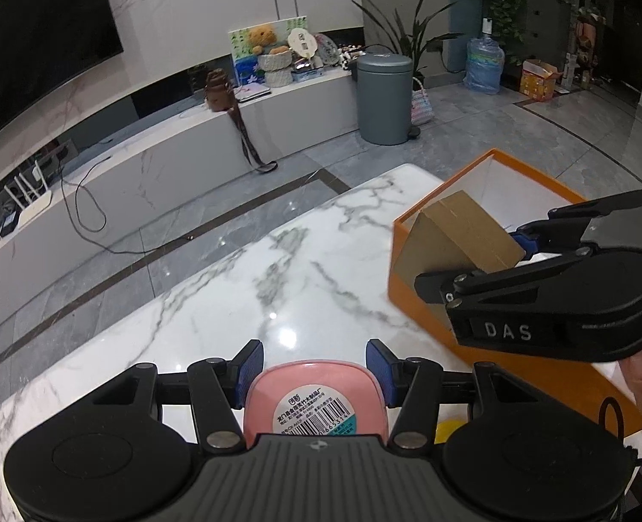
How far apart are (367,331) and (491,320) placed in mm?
232

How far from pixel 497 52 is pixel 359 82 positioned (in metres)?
1.29

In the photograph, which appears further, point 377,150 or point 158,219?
point 377,150

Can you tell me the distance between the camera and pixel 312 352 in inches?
12.67

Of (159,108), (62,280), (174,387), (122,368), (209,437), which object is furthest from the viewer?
(159,108)

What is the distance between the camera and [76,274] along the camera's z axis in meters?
1.04

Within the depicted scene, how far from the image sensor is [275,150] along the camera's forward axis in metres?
1.32

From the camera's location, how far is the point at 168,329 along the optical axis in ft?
1.17

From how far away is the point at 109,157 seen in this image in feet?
3.38

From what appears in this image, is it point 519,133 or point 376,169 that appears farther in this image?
point 519,133

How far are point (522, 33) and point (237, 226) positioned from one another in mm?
2400

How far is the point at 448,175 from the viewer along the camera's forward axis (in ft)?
3.84

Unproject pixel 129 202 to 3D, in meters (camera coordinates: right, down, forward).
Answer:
(-0.747, -0.236, 1.073)

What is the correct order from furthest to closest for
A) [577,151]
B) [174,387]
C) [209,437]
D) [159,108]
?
[577,151]
[159,108]
[174,387]
[209,437]

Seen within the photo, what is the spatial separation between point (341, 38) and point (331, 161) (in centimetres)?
73.9

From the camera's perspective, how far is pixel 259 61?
1.16 m

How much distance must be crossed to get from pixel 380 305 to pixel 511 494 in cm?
31.6

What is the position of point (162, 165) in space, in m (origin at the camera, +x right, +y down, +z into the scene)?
(-0.601, -0.368, 1.075)

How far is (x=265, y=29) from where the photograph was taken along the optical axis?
1.08 meters

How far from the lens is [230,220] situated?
1120 mm

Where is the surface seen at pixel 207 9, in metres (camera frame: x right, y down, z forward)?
(-0.464, -1.050, 0.954)

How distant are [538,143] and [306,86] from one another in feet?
4.10

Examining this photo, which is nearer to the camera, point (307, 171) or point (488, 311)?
point (488, 311)
